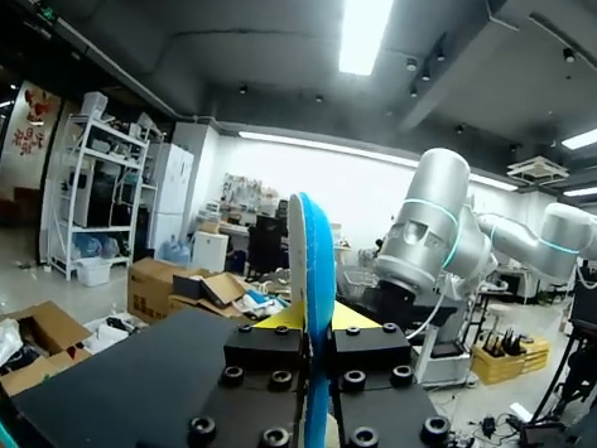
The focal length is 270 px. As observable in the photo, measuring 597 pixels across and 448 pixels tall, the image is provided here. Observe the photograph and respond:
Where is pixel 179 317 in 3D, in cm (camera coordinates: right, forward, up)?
(-38.2, 76.0, -30.2)

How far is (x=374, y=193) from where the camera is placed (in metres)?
4.934

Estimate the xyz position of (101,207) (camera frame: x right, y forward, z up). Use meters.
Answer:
(-2.444, 2.640, 0.149)

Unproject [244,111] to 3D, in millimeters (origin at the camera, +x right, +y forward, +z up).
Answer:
(-1084, 4786, 2157)

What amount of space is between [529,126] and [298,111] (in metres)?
4.418

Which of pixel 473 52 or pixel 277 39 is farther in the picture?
pixel 277 39

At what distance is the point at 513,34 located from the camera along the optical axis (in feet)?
5.314

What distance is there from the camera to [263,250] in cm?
371.6

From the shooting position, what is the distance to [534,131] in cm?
326.2

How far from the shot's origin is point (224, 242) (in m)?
4.121

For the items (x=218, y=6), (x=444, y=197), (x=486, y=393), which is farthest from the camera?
(x=218, y=6)

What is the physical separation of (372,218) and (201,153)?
11.413ft

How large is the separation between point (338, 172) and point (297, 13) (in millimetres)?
3115

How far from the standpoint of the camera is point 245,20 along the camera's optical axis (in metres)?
2.605

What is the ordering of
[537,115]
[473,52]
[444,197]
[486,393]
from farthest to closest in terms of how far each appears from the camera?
1. [537,115]
2. [473,52]
3. [486,393]
4. [444,197]

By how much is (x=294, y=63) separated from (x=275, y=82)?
0.751 metres

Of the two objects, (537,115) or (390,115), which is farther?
(390,115)

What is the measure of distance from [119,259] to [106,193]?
0.872 metres

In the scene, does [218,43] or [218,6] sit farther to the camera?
[218,43]

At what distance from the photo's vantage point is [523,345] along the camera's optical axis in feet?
5.340

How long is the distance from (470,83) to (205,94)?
476.7cm

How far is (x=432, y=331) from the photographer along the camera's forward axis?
4.650 ft

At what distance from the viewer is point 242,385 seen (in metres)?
0.067
